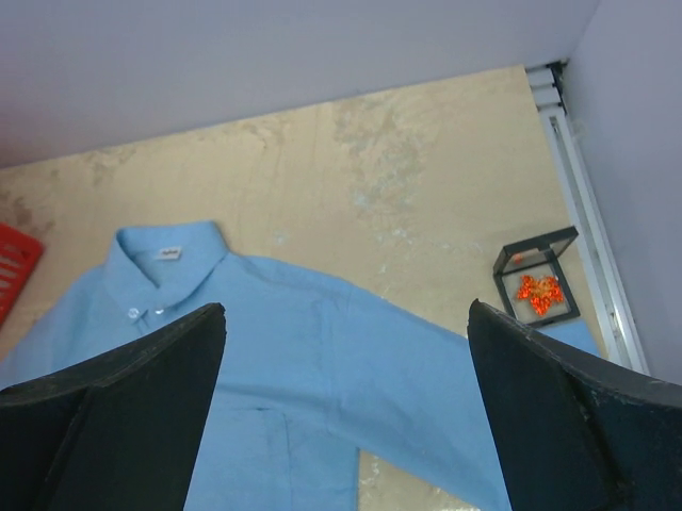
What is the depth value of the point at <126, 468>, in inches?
That's 3.3 in.

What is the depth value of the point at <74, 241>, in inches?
That's 21.8 in.

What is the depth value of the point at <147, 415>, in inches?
That's 3.6 in.

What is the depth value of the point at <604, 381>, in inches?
That's 3.1 in.

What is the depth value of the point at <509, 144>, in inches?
That's 19.8 in.

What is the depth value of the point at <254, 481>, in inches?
That's 17.3 in.

